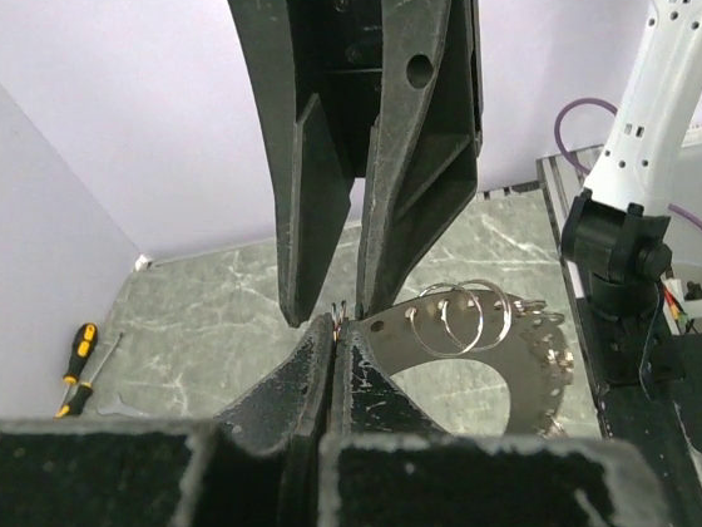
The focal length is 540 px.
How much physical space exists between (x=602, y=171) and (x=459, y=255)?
0.865 ft

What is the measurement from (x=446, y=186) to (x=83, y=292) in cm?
80.8

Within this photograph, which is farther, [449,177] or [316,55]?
[449,177]

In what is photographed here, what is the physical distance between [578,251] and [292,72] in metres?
0.406

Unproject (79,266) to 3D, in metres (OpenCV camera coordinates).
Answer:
(-0.431, 0.005, 0.867)

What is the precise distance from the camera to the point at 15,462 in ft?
0.109

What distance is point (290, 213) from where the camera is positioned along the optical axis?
17.4 centimetres

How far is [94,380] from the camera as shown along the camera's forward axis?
78.6cm

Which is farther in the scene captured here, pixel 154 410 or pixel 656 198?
pixel 154 410

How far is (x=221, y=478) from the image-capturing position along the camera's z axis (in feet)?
0.126

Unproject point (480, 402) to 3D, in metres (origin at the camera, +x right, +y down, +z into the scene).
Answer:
(0.135, 0.144, 0.558)

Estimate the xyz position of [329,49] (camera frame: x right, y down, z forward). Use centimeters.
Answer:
(-0.7, -7.3, 18.5)

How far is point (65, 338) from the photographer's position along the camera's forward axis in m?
0.817

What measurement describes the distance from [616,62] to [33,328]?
86.9cm

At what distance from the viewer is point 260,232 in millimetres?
939

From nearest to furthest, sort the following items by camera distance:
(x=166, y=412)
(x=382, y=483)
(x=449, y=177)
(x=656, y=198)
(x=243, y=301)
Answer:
(x=382, y=483), (x=449, y=177), (x=656, y=198), (x=166, y=412), (x=243, y=301)

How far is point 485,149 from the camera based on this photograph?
0.793m

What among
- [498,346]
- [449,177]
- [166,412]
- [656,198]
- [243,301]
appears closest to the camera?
[498,346]

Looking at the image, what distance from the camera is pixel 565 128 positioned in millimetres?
756

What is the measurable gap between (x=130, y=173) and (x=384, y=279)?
81.5 cm

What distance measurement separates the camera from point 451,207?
0.678 feet

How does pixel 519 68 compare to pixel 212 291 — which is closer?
pixel 519 68

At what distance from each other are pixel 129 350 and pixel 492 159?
61.0 cm
